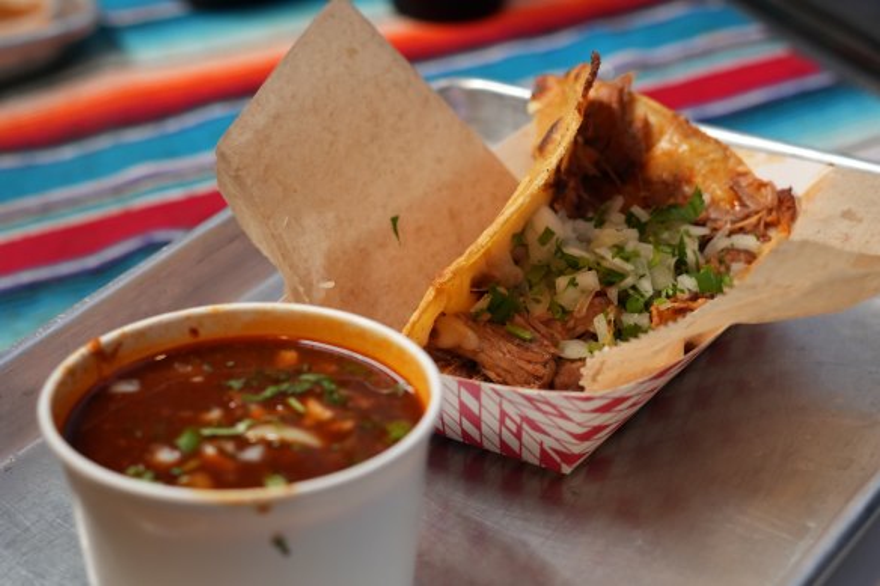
the spot at pixel x=485, y=289 z distance from camera: 60 cm
distance from camera to the spot at pixel x=734, y=306: 54 cm
depth order the cup rim vs the red and white striped paper tray located at x=543, y=418 - farther: the red and white striped paper tray
distance between the cup rim located at x=241, y=493 and the spot at pixel x=496, y=488: 14 cm
nearer to lens (the red broth located at x=243, y=413 / the onion and cilantro topping): the red broth
